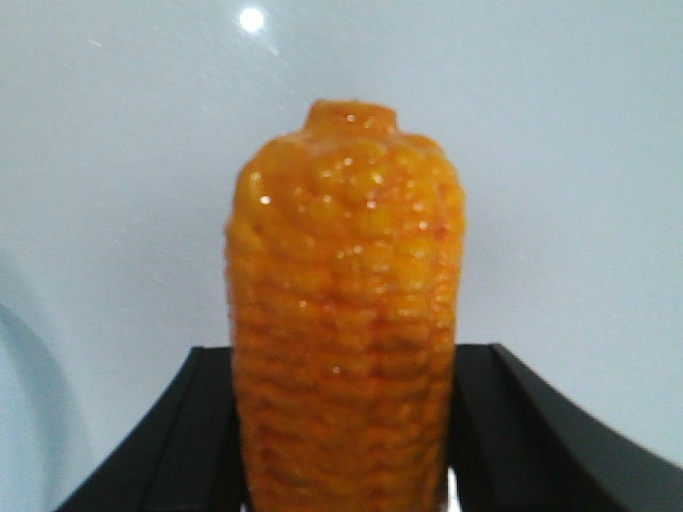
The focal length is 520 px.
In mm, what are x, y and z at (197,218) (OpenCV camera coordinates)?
(-56, -10, 209)

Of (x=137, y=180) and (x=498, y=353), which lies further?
(x=137, y=180)

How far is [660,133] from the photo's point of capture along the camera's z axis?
0.663ft

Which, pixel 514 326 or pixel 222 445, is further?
pixel 514 326

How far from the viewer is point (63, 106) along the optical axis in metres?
0.21

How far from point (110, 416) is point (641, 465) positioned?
19.0cm

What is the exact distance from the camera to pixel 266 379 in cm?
8.8

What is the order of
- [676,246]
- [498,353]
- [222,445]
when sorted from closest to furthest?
[222,445] → [498,353] → [676,246]

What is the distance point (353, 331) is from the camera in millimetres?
84

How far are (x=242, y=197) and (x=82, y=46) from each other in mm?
170

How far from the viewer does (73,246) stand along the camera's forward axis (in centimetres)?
21.1

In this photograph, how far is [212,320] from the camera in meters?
0.21

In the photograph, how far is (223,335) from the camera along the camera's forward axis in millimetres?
206

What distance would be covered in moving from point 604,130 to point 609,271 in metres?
0.05

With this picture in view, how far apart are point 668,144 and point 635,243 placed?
0.04 metres

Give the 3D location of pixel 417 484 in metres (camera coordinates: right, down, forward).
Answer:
(0.014, 0.042, 0.092)

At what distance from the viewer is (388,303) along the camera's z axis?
8.4 centimetres

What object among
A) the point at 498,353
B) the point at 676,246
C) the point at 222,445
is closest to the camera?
the point at 222,445

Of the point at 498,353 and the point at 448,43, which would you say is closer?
the point at 498,353

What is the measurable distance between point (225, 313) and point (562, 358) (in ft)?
0.42

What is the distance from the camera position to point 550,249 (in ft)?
0.66

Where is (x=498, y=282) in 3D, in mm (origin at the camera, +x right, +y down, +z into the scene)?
(62, 15, 202)

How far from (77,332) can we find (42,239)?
4.0 cm
